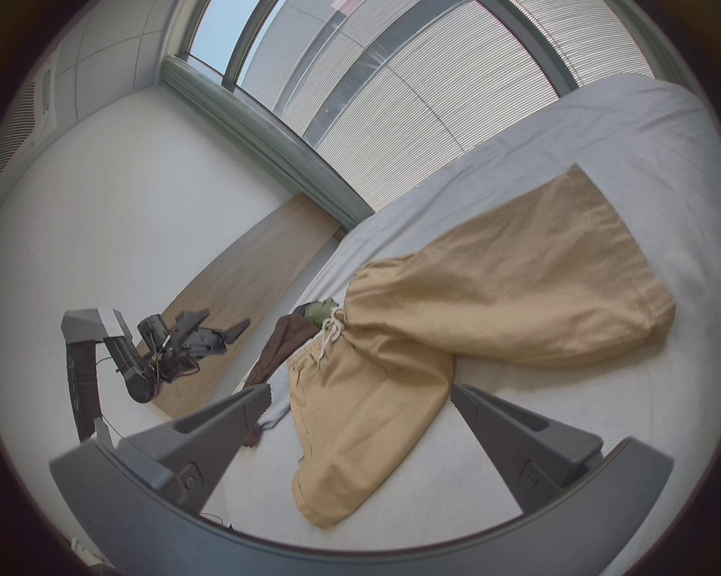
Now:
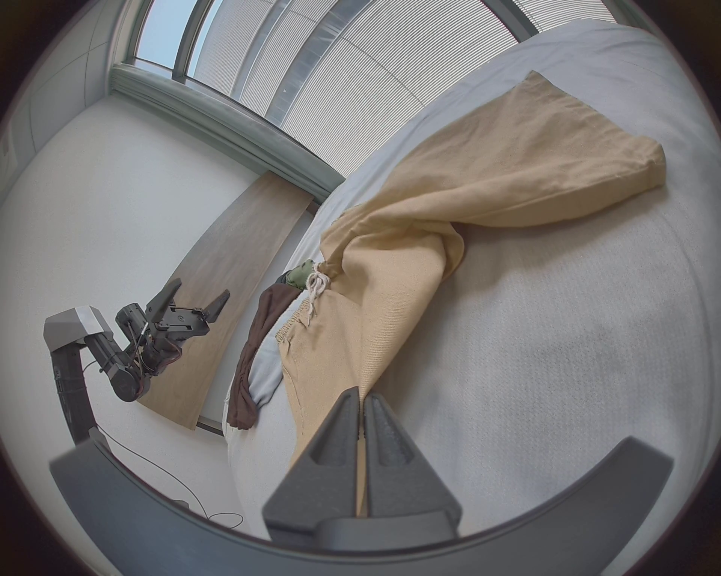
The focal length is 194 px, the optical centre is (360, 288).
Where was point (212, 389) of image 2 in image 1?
[214, 394]
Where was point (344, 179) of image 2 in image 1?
[373, 212]
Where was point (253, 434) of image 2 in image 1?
[253, 454]
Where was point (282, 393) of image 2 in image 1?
[288, 421]
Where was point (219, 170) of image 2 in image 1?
[254, 184]
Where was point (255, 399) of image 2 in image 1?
[259, 422]
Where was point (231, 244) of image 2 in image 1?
[255, 259]
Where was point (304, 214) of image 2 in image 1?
[329, 240]
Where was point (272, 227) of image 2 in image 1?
[297, 249]
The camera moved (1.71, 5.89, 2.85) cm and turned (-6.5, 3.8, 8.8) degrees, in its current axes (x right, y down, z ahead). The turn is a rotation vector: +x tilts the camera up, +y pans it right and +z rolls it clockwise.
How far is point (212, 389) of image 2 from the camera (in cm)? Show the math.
Same point in image 1: (214, 394)
Lens distortion: too large to triangulate
Depth ≈ 65.0 cm
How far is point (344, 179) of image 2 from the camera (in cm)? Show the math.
Same point in image 1: (373, 212)
Lens distortion: too large to triangulate
Depth ≈ 118.9 cm
